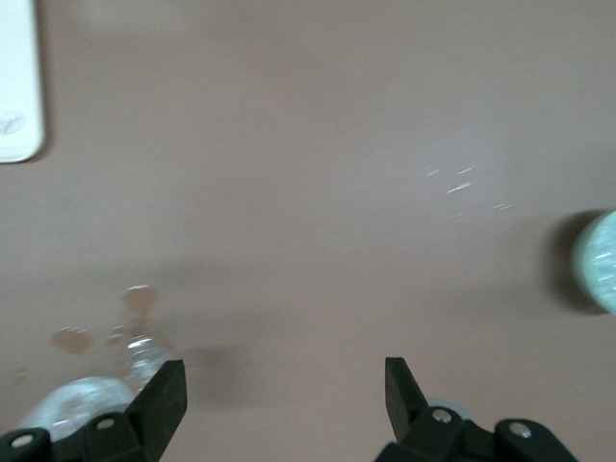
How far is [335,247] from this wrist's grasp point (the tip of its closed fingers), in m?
0.313

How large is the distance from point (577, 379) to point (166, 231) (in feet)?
1.846

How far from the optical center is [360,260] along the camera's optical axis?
0.472 metres

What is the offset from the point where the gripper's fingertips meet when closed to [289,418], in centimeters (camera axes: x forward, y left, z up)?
(31.5, 1.6, -18.0)

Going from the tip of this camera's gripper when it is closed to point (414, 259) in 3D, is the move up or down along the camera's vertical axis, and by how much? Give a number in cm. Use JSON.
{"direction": "up", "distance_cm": 2.6}

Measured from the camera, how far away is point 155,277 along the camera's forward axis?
0.470 meters

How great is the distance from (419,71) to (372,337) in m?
0.340

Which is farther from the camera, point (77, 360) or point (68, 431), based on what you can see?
point (77, 360)

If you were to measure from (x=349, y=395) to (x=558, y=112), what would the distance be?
1.467 feet

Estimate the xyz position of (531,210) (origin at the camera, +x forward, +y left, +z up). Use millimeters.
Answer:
(469, -281, 28)

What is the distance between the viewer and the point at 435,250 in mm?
472

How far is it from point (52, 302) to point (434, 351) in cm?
49.2

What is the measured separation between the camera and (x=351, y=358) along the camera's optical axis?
47.7 cm

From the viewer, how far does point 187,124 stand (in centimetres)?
46.3

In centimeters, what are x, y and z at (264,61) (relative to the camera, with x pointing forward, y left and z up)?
(46.1, 5.7, 21.3)

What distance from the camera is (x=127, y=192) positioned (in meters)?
0.465

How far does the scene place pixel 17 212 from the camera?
46.3 cm

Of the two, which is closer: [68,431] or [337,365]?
[68,431]

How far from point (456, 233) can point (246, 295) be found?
0.910 ft

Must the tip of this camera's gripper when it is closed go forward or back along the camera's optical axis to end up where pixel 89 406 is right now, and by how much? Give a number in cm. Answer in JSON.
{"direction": "forward", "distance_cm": 18.0}

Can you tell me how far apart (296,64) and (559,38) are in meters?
0.331

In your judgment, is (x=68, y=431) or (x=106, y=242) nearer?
(x=68, y=431)

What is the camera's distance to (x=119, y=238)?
467mm

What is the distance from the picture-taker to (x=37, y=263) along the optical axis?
46.6 cm

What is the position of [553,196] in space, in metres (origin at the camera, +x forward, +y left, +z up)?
(0.468, -0.309, 0.045)
